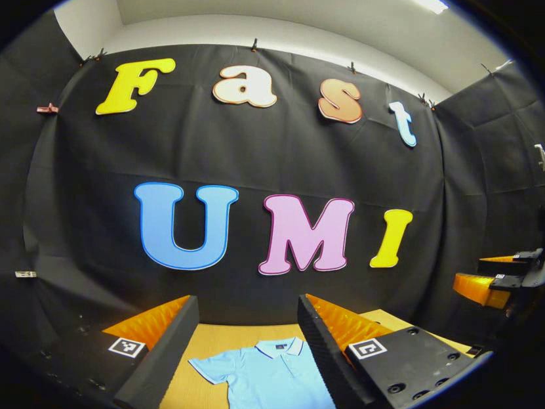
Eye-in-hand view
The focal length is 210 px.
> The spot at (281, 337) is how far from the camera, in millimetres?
681 millimetres
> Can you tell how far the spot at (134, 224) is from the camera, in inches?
22.7 inches
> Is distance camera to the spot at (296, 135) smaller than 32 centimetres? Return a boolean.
False
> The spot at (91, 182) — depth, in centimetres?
52.5 centimetres
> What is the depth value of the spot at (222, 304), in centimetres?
68.0 centimetres
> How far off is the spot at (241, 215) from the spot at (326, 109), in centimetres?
58.2 centimetres
